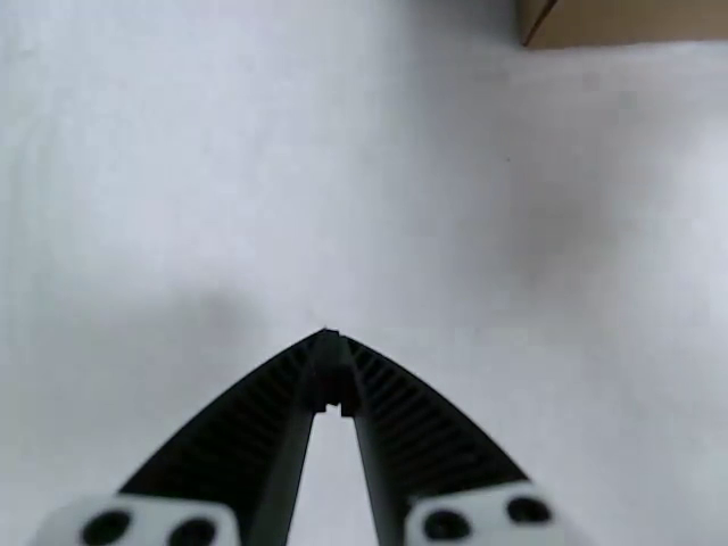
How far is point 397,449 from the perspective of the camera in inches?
3.69

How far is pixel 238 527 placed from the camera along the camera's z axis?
0.08 m

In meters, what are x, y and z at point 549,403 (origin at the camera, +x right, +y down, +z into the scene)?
(0.062, 0.044, 0.173)

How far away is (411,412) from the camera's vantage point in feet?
0.34

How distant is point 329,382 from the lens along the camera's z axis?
0.388 feet

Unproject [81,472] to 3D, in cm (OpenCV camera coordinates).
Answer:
(-9.1, 6.4, 16.6)

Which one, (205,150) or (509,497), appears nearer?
(509,497)

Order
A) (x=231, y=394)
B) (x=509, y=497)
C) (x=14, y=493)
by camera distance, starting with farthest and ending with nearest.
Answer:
1. (x=14, y=493)
2. (x=231, y=394)
3. (x=509, y=497)

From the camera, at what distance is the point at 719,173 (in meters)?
0.18

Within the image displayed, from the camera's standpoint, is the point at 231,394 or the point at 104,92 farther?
the point at 104,92

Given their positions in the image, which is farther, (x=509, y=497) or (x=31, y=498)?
(x=31, y=498)

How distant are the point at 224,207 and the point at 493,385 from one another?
0.11m

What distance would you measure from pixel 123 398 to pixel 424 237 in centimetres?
11.4

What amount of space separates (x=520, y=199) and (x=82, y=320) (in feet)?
0.51

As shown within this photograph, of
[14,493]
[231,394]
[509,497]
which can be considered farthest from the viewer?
[14,493]

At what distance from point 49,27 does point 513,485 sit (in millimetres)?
208

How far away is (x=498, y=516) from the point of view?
7.4 centimetres

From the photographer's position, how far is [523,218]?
180 millimetres

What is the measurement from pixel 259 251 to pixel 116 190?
0.175 ft

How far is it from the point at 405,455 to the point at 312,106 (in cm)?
13.1

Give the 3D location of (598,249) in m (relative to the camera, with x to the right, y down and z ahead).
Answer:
(0.082, -0.008, 0.179)

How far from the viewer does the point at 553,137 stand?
0.18 m

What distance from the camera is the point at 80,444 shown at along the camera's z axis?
6.56 inches
